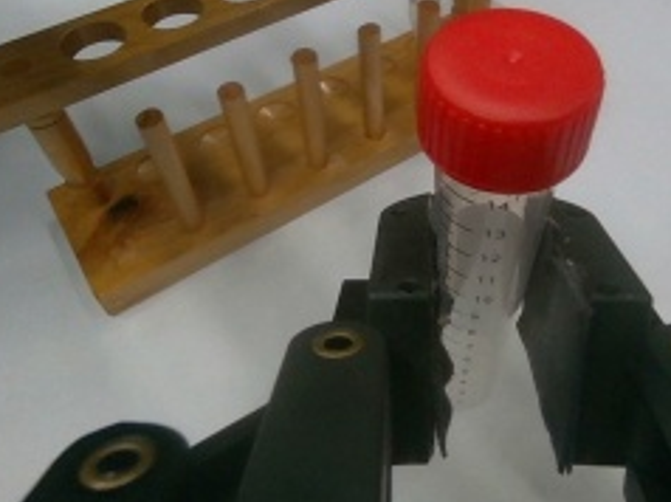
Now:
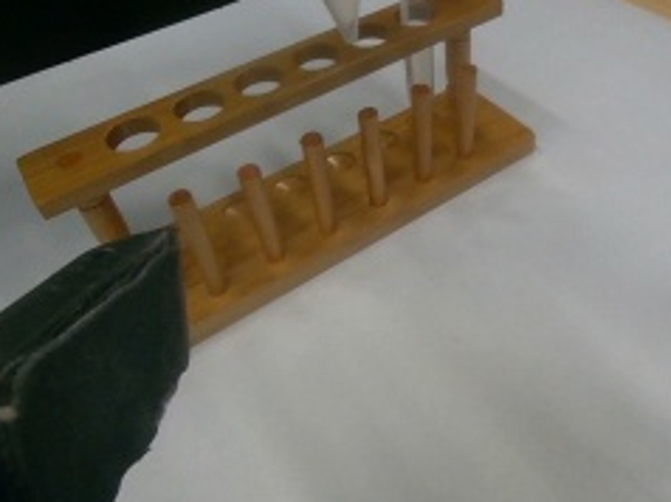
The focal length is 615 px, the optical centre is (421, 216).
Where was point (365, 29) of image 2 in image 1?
out of view
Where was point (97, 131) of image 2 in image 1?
[49, 36]
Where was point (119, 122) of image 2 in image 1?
[76, 27]
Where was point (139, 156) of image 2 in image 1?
[100, 67]
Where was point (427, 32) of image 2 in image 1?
out of view
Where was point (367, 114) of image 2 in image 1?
[369, 30]
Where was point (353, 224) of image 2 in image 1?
[347, 158]
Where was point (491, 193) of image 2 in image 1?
hidden
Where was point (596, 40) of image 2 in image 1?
out of view
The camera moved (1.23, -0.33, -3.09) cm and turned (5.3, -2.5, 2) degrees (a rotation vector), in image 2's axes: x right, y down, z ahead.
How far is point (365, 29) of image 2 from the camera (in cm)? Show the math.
Match in image 1: out of view, so can't triangulate
Depth by eye ≈ 31.2 cm
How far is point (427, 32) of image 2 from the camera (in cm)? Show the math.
Match in image 1: out of view, so can't triangulate
Depth by eye ≈ 30.6 cm
